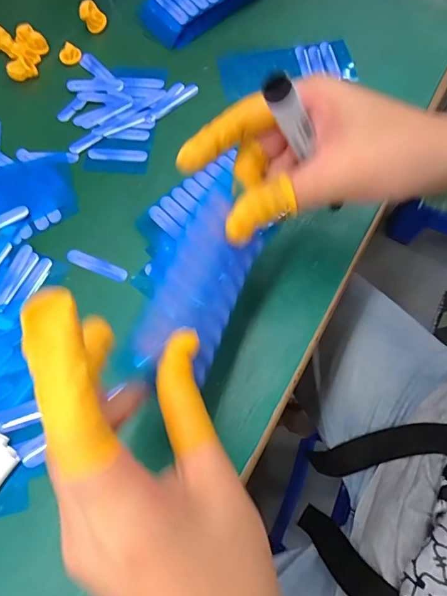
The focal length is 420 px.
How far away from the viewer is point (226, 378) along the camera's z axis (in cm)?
28.0

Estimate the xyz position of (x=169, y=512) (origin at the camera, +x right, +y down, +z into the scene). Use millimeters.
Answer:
(-18, 71, 142)

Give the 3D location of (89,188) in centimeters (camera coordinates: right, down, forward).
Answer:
(-11.0, -9.0, 33.5)

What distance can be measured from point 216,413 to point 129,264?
0.414ft

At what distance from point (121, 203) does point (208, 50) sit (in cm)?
18.5

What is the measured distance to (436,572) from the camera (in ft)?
0.92

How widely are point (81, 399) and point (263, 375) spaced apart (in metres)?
0.16

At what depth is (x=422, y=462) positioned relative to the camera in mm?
382

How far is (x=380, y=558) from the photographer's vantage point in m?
0.36

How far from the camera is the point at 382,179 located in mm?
204

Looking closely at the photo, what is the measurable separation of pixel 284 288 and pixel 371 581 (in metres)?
0.26

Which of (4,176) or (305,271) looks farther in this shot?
(4,176)

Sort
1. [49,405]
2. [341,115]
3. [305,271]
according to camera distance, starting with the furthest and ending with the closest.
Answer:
[305,271] → [341,115] → [49,405]

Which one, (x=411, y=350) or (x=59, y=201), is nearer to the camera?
(x=59, y=201)

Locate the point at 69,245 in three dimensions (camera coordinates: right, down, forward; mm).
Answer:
(-119, -41, 317)

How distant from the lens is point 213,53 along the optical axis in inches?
15.26

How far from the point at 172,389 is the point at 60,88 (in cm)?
33.1

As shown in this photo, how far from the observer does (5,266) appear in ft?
1.02

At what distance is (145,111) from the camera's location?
14.25 inches

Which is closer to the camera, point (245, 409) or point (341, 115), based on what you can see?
point (341, 115)

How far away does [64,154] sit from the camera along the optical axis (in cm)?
34.8

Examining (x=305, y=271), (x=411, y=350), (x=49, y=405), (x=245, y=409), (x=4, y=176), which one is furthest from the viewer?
(x=411, y=350)

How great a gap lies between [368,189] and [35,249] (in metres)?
0.24
